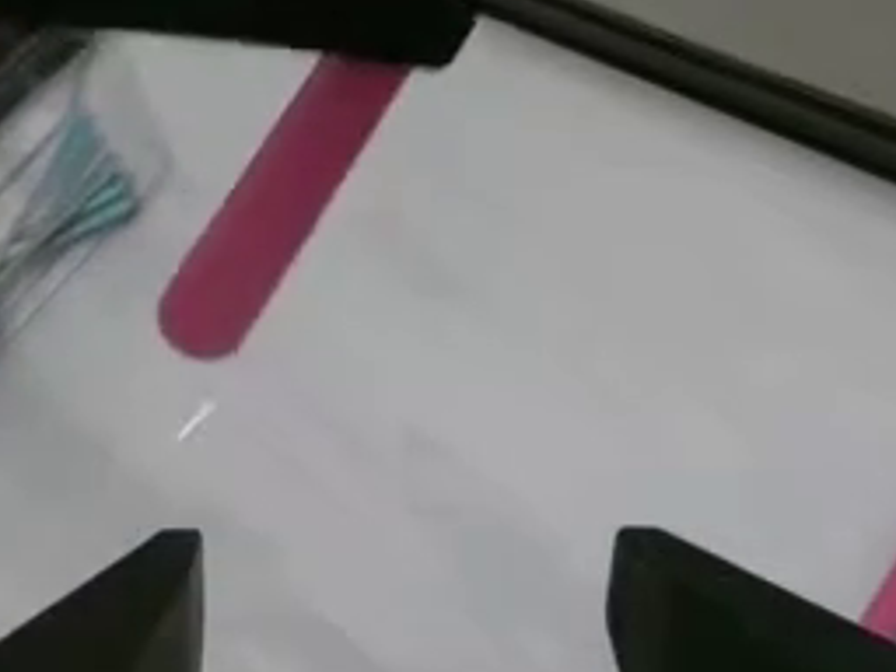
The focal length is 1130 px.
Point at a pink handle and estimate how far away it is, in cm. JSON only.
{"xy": [232, 271], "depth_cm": 22.4}
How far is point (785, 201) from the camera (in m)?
0.51
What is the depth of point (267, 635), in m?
0.49
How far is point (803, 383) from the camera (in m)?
0.46
